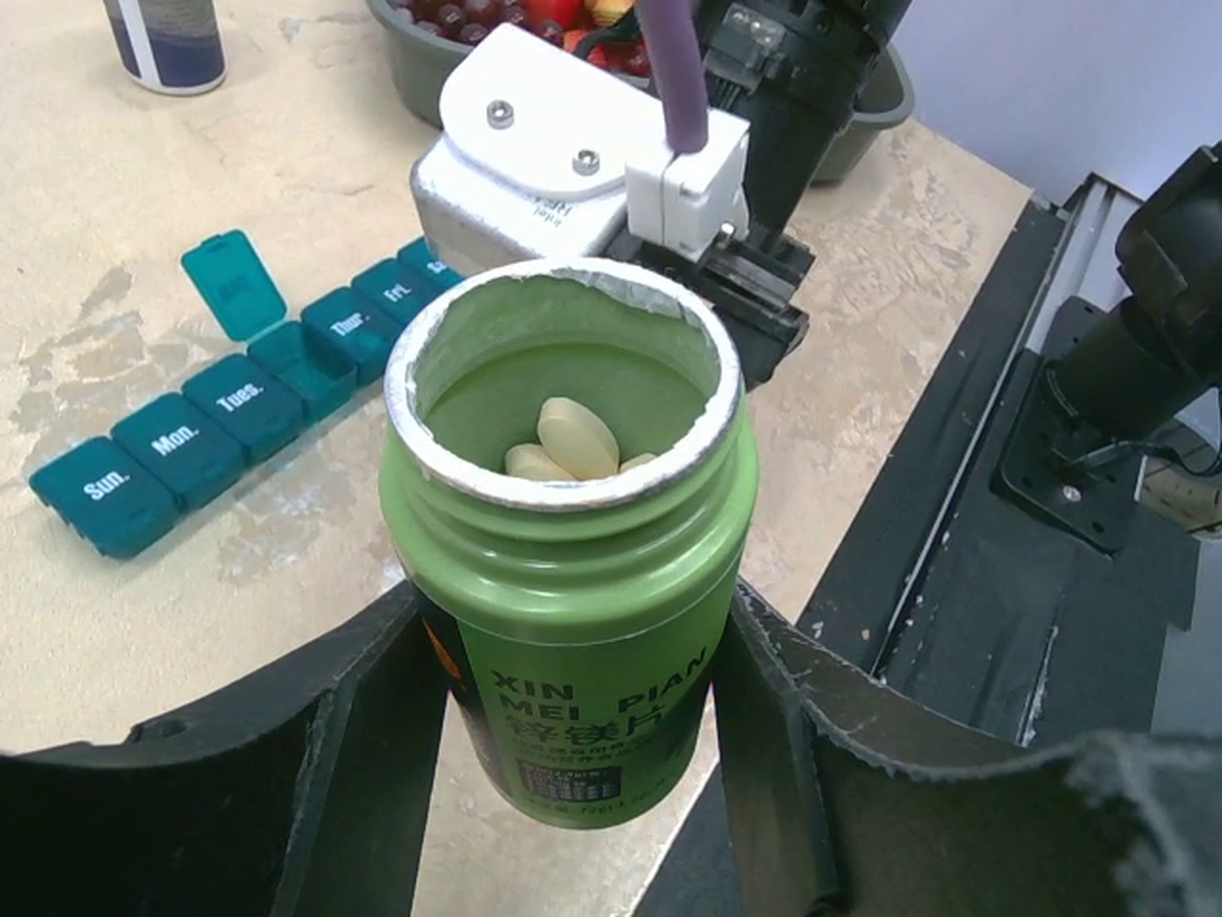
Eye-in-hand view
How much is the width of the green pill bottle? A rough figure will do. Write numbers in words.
four centimetres
